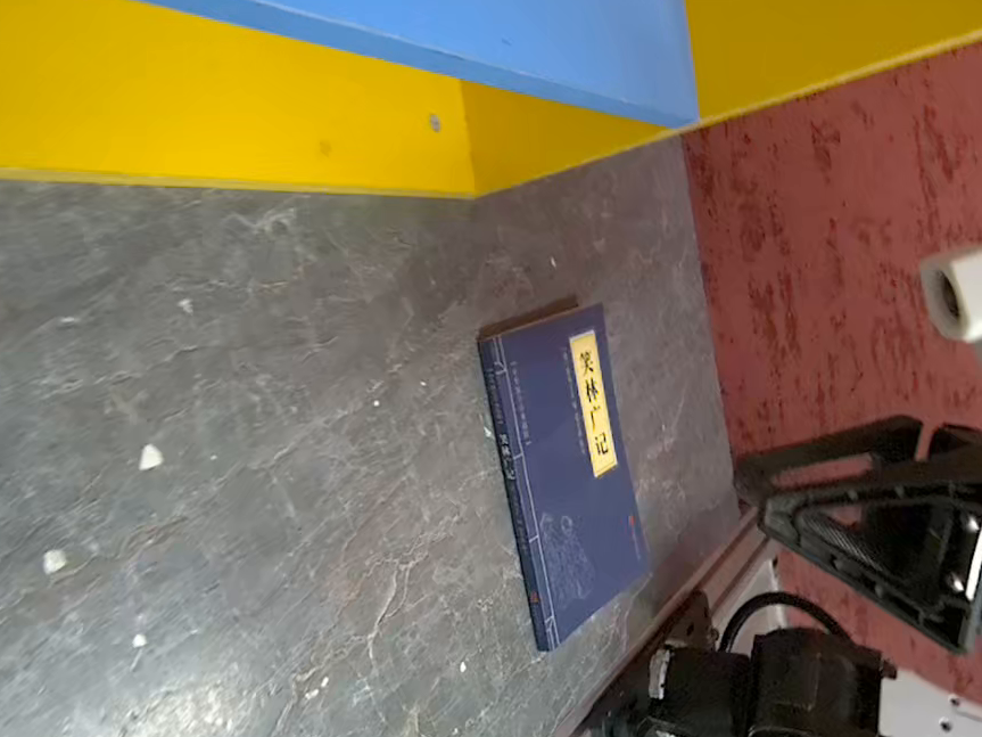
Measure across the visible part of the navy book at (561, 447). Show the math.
Actual size ≈ 18.8 cm
Edge pixels: (538, 319), (592, 614)
Size in pixels = √((592 - 538)² + (614 - 319)²) = 300 px
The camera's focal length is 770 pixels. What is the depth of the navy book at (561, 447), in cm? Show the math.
Distance = focal length · actual size / size in pixels = 770 · 18.8 / 300 = 48.3 cm
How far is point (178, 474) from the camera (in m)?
0.304
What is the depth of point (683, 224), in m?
0.714
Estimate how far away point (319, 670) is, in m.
0.349
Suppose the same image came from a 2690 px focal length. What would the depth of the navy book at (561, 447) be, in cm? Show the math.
Distance = focal length · actual size / size in pixels = 2690 · 18.8 / 300 = 168.6 cm
